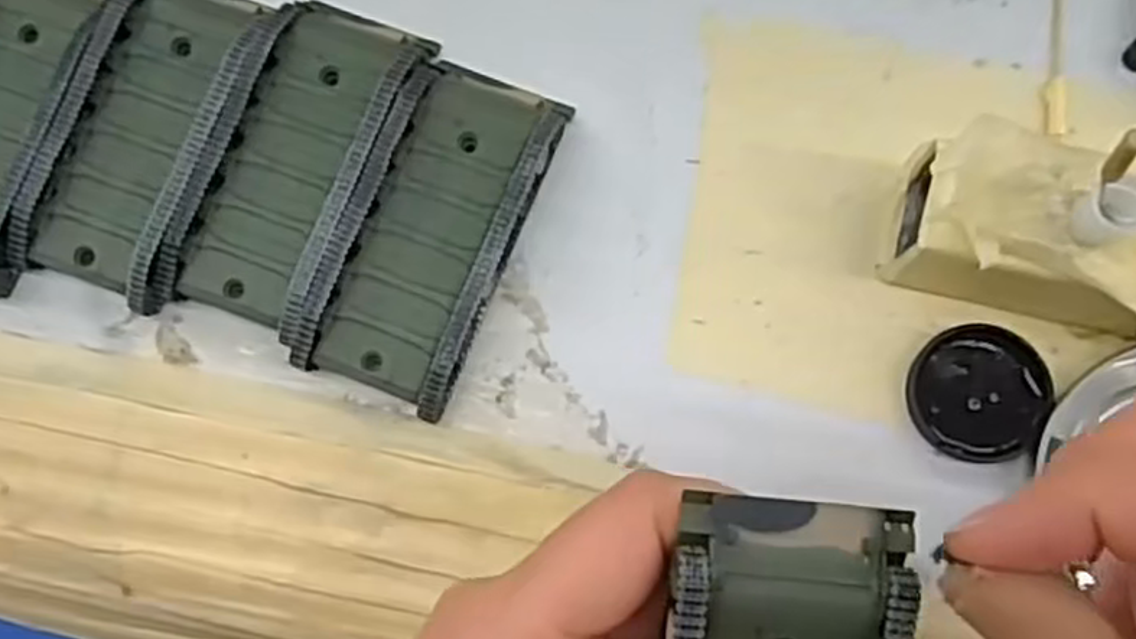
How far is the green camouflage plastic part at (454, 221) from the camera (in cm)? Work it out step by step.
Edge pixels: (504, 84), (375, 389)
Actual size ≈ 9.1 cm
Size in pixels = √((504 - 375)² + (389 - 84)²) = 331 px
Focal length ≈ 980 px
Distance from the camera = focal length · actual size / size in pixels = 980 · 9.1 / 331 = 26.9 cm
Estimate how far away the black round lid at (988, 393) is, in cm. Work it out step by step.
Edge pixels: (904, 393), (1054, 393)
Actual size ≈ 4.0 cm
Size in pixels = 1054 - 904 = 150 px
Distance from the camera = focal length · actual size / size in pixels = 980 · 4.0 / 150 = 26.1 cm
